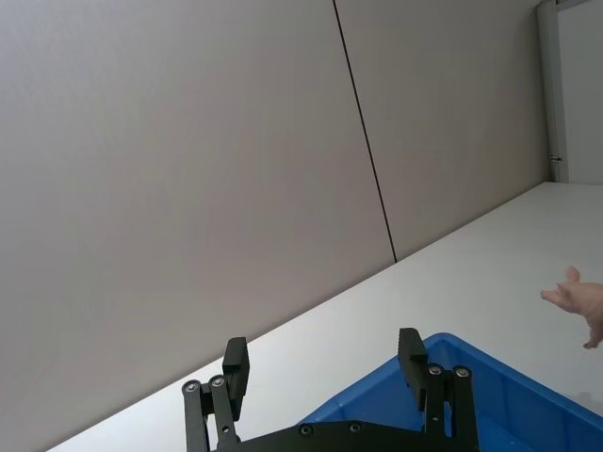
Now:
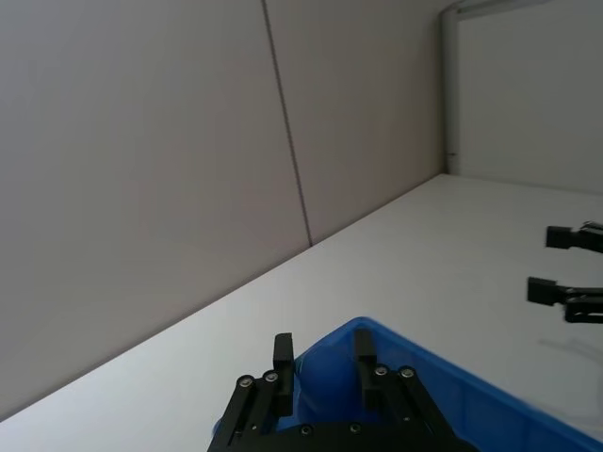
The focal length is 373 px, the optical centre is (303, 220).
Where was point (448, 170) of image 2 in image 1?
[553, 178]
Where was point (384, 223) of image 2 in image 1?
[478, 237]
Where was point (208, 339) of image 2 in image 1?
[292, 351]
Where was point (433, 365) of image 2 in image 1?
[528, 389]
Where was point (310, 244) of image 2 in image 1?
[395, 260]
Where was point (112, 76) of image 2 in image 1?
[205, 108]
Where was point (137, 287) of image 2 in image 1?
[227, 298]
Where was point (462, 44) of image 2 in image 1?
[563, 37]
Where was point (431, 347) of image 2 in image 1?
[531, 373]
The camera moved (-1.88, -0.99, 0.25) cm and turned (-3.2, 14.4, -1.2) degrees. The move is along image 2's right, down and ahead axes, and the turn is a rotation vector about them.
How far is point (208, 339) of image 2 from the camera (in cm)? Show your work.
Same point in image 1: (292, 351)
Lens distortion: small
Without the rotation = (292, 351) rotated by (3.2, -14.4, 1.2) degrees = (194, 331)
Shift in x = 194 − 208 = -14 px
Pixels from centre = 194 − 303 = -109 px
Depth = (focal length × move right − pixels from centre × move ahead) ÷ shift = (373 × (-1.88) − (-109) × 0.25) ÷ (-14) = (-701.24 − (-27.25)) ÷ (-14) = -673.99 ÷ (-14) = 48.1 cm
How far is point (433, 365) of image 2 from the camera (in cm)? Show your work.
Same point in image 1: (528, 389)
Lens distortion: small
Without the rotation = (528, 389) rotated by (3.2, -14.4, 1.2) degrees = (409, 352)
Shift in x = 409 − 433 = -24 px
Pixels from centre = 409 − 303 = 106 px
Depth = (focal length × move right − pixels from centre × move ahead) ÷ shift = (373 × (-1.88) − 106 × 0.25) ÷ (-24) = (-701.24 − 26.5) ÷ (-24) = -727.74 ÷ (-24) = 30.3 cm
